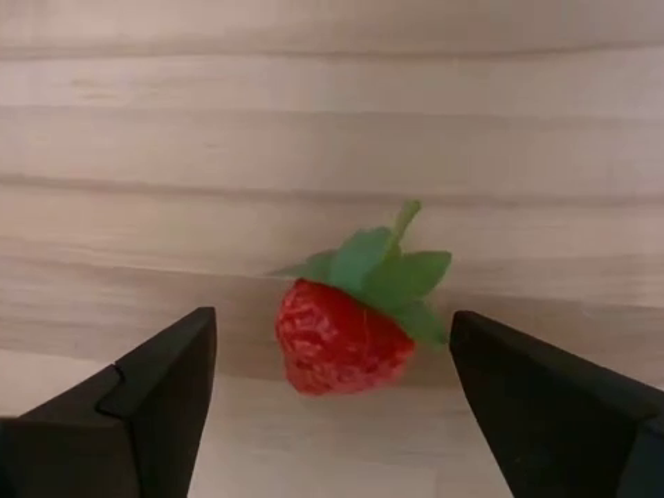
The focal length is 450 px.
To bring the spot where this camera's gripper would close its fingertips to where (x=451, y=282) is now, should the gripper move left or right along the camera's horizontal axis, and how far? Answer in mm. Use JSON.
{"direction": "right", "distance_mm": 32}

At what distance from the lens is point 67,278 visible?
12.7 centimetres

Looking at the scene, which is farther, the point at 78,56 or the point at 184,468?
the point at 78,56

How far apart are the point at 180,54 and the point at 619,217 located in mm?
127

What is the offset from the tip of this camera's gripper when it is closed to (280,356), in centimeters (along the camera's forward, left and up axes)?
(1.4, 1.4, -1.0)

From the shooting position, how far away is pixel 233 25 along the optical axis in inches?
5.01

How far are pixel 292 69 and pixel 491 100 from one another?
54 mm

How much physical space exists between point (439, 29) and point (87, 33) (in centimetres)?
10.3

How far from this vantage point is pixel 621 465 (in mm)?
65

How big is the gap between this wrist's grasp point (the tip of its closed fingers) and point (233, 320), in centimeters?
3.1

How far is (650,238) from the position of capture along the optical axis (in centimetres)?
12.1

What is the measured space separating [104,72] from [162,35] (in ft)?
0.068

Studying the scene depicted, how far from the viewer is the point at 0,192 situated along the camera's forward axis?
12.9 cm

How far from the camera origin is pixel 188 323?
0.093 metres

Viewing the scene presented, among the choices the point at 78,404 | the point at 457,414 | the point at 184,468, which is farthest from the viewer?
the point at 457,414

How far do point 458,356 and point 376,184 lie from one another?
49 mm

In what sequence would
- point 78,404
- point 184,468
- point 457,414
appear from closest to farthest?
point 78,404 → point 184,468 → point 457,414

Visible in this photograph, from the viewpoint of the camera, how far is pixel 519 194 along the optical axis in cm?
12.3

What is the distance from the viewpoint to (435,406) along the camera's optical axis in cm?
12.1

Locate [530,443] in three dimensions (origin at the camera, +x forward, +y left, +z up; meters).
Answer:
(0.083, -0.035, -0.035)

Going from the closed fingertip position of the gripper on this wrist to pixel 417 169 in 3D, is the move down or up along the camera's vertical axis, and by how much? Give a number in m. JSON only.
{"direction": "up", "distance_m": 0.041}

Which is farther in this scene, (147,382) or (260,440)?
(260,440)

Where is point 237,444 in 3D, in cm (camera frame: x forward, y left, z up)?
(12.3, 2.7, -5.5)

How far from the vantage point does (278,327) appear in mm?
99

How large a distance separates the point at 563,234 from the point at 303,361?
76 mm

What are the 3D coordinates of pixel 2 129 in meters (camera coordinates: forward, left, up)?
(0.129, 0.102, 0.037)
